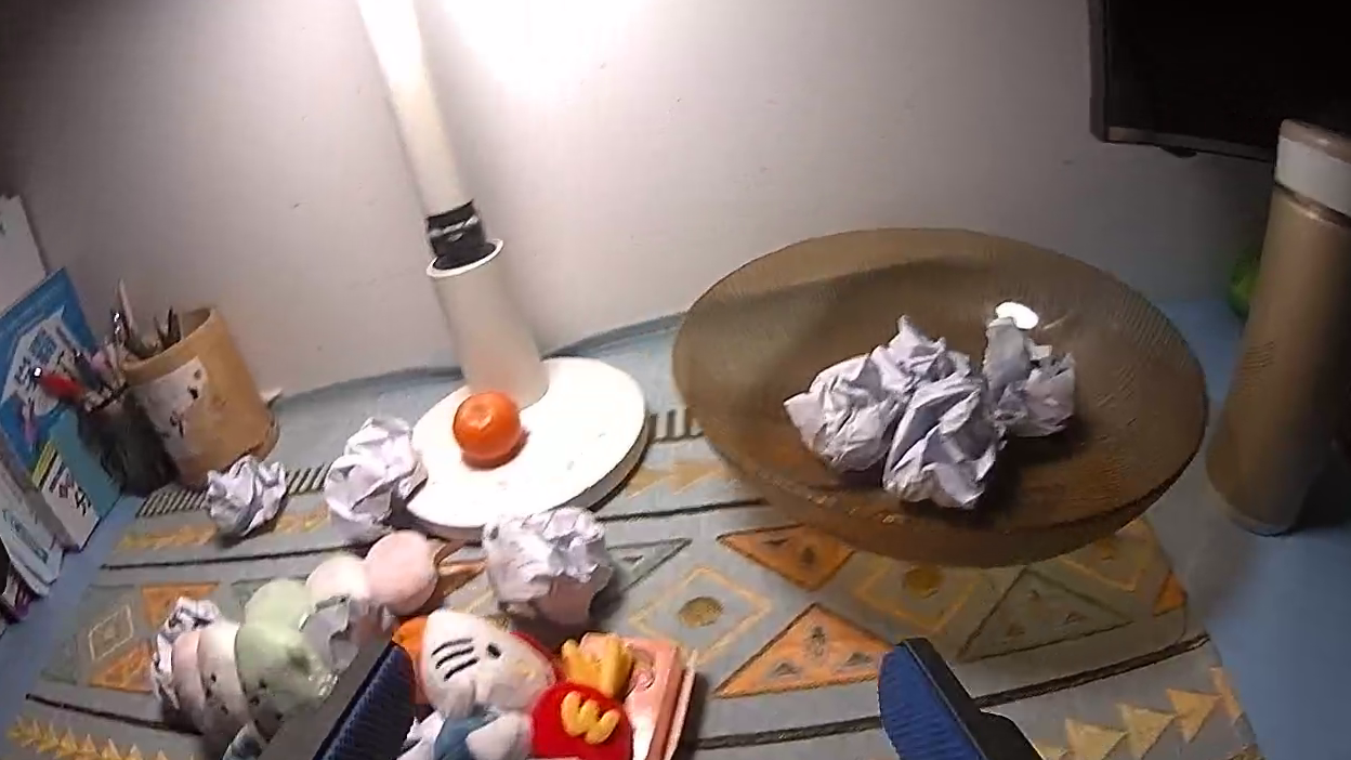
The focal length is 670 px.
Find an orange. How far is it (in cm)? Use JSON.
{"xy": [486, 424], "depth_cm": 35.9}
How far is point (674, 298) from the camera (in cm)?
44.6
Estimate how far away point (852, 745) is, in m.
0.226
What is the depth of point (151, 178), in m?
0.381
